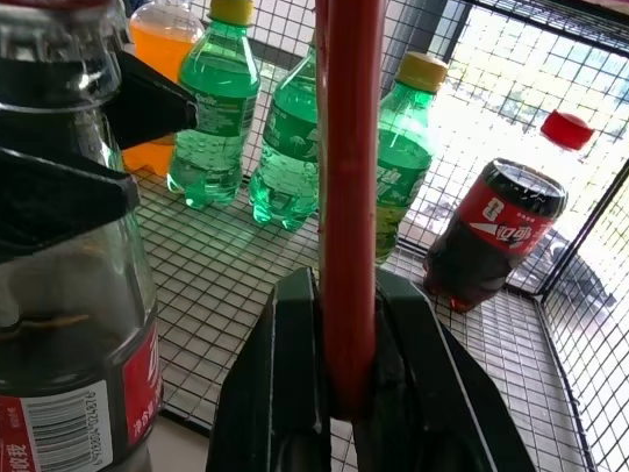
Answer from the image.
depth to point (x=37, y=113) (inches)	3.5
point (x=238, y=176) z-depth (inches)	14.7
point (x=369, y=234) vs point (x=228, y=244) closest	point (x=369, y=234)
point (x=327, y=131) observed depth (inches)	2.5
